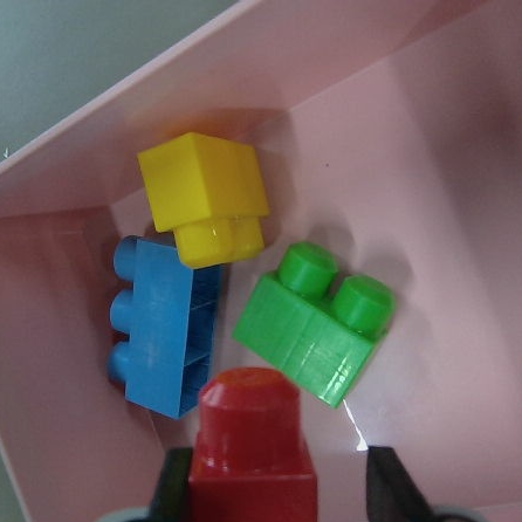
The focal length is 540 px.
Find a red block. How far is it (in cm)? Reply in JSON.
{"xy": [253, 479], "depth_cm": 13.1}
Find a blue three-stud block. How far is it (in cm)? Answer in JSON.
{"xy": [167, 313], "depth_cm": 29.3}
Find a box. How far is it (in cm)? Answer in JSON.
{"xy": [430, 135], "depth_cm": 25.5}
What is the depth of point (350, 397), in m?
0.292
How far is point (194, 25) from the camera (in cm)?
30.1
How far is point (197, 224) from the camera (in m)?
0.249
